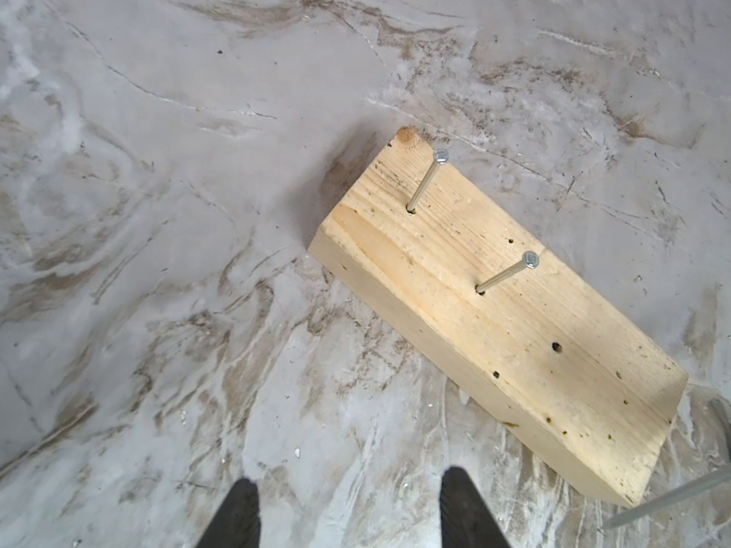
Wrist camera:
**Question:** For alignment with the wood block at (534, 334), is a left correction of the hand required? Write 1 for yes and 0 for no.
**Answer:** 0

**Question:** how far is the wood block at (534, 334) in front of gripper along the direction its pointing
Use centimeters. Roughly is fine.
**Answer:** around 12 centimeters

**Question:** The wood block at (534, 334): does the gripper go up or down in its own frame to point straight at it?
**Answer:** down

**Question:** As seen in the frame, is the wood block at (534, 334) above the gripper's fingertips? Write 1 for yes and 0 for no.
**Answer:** 1

